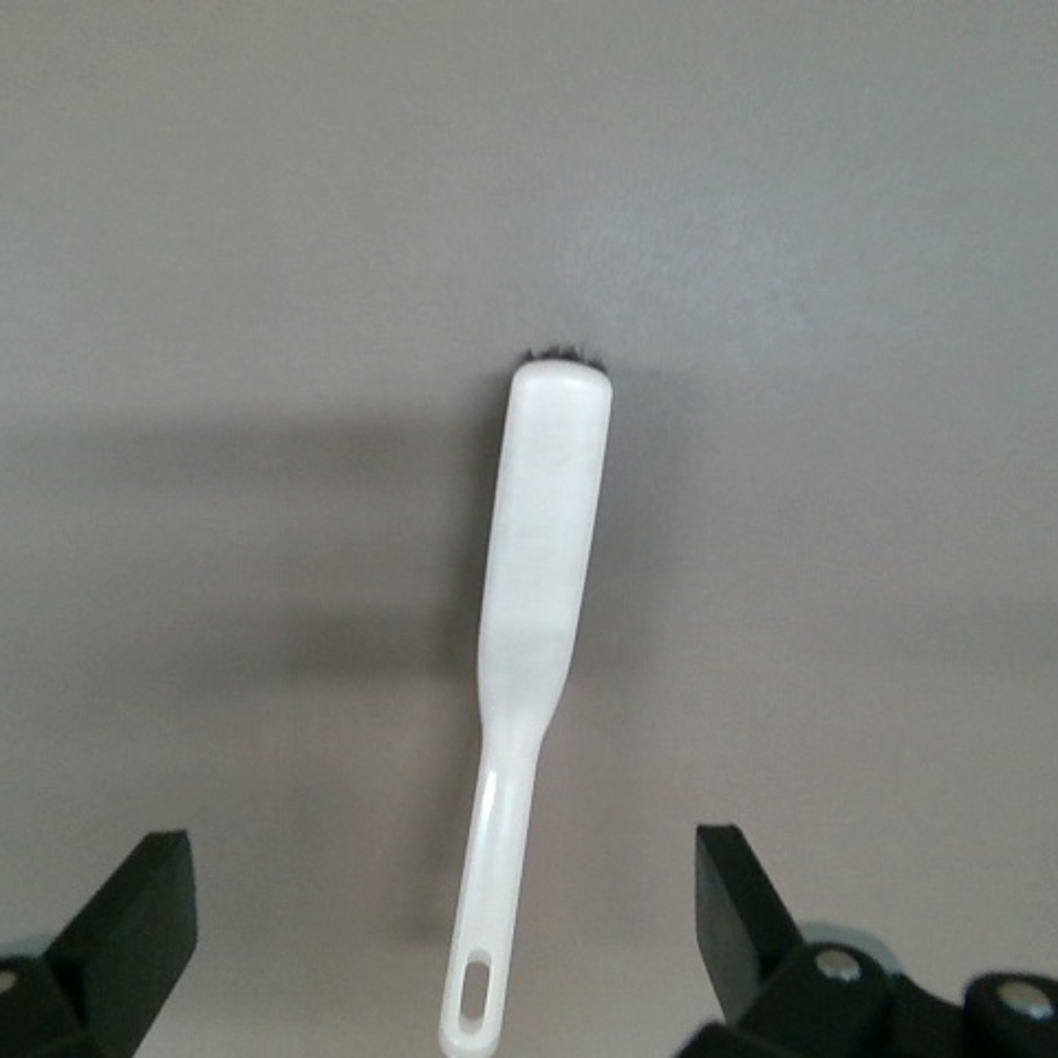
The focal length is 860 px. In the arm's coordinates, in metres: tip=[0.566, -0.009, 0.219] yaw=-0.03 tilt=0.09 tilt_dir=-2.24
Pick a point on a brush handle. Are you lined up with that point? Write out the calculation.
Brush handle: at (488, 898)
Where the gripper would land: (491, 608)
Error right in the image ≈ -0.002 m
Error up in the image ≈ -0.113 m
Image right, in the arm's axes = (cos(yaw), sin(yaw)) = (cos(-0.03), sin(-0.03)) = (1.000, -0.030)
Image up, in the arm's axes = (-sin(yaw), cos(yaw)) = (0.030, 1.000)
Move = error right × image right + error up × image up = -0.002 × (1.000, -0.030) + (-0.113) × (0.030, 1.000) = (-0.005, -0.113) m
Goal = tip + move = (0.566, -0.009) + (-0.005, -0.113) = (0.561, -0.122) m
Distance to move = √((-0.005)² + (-0.113)²) = 0.113 m
Lined up (within 0.02 m)? 0.113 ≥ 0.02, so no
